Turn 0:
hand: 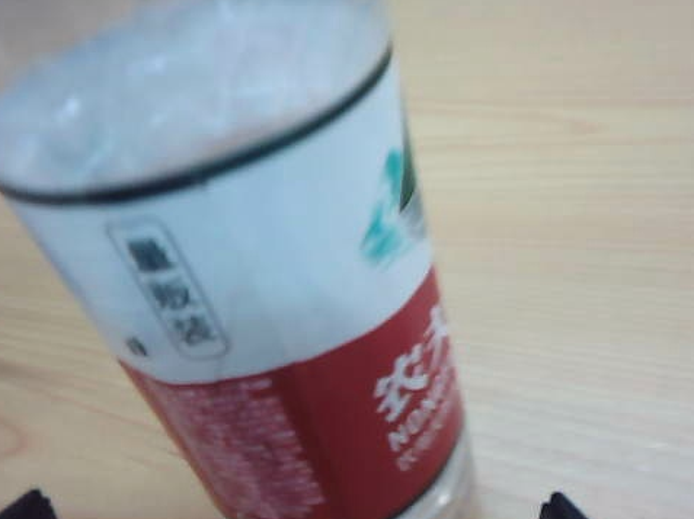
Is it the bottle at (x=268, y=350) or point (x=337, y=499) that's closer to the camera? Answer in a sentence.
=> The bottle at (x=268, y=350) and point (x=337, y=499) differ in depth, and the closer of them is the bottle at (x=268, y=350).
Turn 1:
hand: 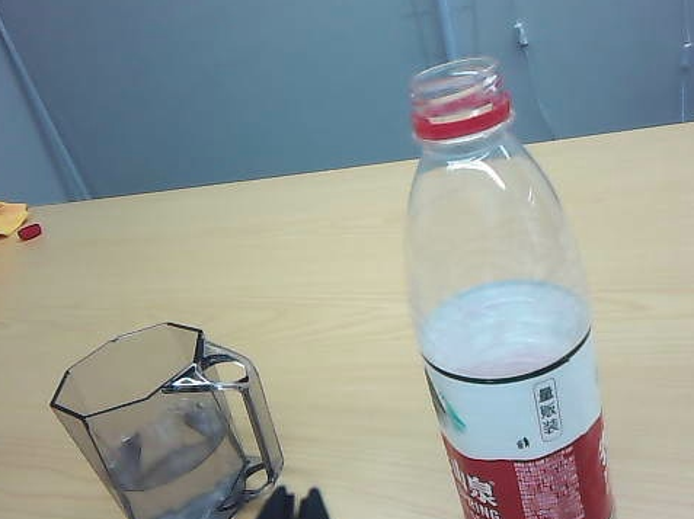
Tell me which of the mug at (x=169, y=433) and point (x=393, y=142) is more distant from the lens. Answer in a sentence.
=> Of the mug at (x=169, y=433) and point (x=393, y=142), the one farther from the camera is point (x=393, y=142).
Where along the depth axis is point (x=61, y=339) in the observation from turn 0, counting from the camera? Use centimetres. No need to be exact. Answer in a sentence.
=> Point (x=61, y=339) in the observation from turn 0 sits 26 cm from the camera.
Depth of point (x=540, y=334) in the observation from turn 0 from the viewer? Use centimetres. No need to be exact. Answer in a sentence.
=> As far as I can tell, point (x=540, y=334) in the observation from turn 0 is 21 cm from the camera.
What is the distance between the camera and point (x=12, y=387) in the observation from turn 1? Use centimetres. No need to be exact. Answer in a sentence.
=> Point (x=12, y=387) in the observation from turn 1 is at a depth of 60 cm.
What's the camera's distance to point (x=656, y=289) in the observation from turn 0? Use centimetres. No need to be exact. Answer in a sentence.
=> The depth of point (x=656, y=289) in the observation from turn 0 is 21 cm.
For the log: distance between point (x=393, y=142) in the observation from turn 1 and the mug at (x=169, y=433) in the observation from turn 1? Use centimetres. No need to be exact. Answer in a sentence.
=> The distance of point (x=393, y=142) in the observation from turn 1 from the mug at (x=169, y=433) in the observation from turn 1 is about 178 cm.
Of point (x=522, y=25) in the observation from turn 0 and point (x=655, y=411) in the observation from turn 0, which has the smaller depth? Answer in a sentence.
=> When point (x=522, y=25) in the observation from turn 0 and point (x=655, y=411) in the observation from turn 0 are compared by distance to the camera, the closer is point (x=655, y=411) in the observation from turn 0.
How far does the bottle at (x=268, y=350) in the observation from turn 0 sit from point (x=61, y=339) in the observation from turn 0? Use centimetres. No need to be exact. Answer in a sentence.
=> Between point (x=61, y=339) in the observation from turn 0 and the bottle at (x=268, y=350) in the observation from turn 0, the distance is 19 cm.
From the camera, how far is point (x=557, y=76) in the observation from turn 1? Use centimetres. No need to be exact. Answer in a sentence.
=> Point (x=557, y=76) in the observation from turn 1 sits 182 cm from the camera.
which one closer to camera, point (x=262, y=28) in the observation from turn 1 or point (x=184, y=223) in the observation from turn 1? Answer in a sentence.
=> When point (x=262, y=28) in the observation from turn 1 and point (x=184, y=223) in the observation from turn 1 are compared by distance to the camera, the closer is point (x=184, y=223) in the observation from turn 1.
